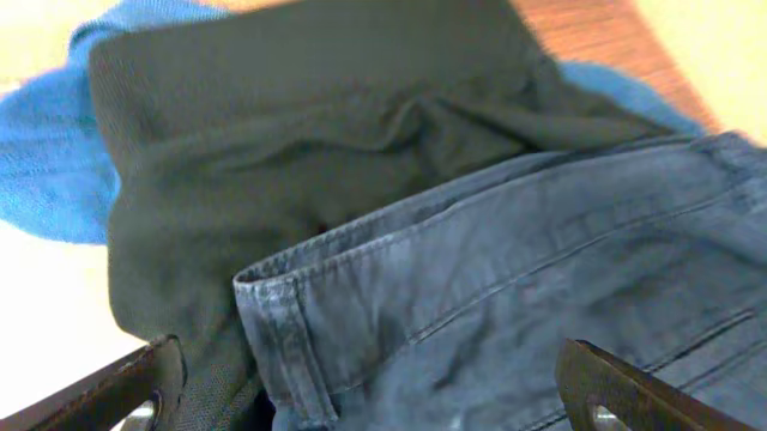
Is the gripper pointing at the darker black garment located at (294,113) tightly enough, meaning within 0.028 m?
No
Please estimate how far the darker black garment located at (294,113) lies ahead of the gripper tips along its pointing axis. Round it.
Roughly 3 in
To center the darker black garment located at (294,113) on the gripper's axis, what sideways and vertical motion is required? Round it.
1 in left, 2 in up
